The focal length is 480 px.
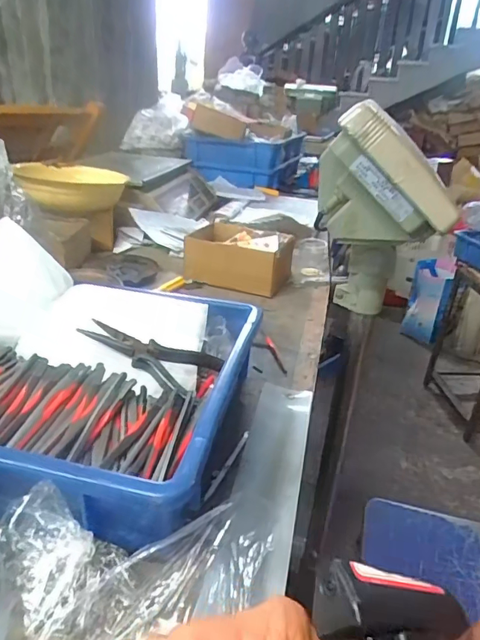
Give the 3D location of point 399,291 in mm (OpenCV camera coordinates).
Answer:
(703, -126, 2121)

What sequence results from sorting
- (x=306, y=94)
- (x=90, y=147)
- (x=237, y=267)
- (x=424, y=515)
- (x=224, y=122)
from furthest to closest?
(x=306, y=94), (x=224, y=122), (x=90, y=147), (x=424, y=515), (x=237, y=267)

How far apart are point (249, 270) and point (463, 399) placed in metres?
1.196

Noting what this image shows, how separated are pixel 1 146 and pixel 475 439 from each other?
1376 millimetres

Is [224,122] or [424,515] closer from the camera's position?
[424,515]

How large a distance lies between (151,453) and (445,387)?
149.5cm

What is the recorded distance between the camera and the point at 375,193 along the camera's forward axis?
48.8 centimetres

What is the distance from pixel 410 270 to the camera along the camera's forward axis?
2020 millimetres

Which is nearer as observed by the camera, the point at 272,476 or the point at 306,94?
the point at 272,476

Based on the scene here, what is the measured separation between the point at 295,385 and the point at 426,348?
1595 mm

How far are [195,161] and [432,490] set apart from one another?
110.6 cm

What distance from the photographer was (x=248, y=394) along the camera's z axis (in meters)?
0.498

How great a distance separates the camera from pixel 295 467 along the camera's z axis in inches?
15.65

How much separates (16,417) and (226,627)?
23.9 cm

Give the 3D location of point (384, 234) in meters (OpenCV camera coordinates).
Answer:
(0.157, -0.093, 0.523)

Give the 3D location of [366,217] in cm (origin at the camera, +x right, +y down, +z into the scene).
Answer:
(13.7, -11.0, 51.9)

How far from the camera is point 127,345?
0.468m

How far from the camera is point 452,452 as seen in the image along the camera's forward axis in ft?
4.484

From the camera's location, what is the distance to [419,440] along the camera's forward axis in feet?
4.612

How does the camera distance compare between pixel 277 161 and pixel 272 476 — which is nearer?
pixel 272 476

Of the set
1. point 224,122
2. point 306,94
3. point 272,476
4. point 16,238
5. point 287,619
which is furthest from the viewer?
point 306,94

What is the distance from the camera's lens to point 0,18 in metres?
1.154

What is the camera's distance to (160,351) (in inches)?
18.87
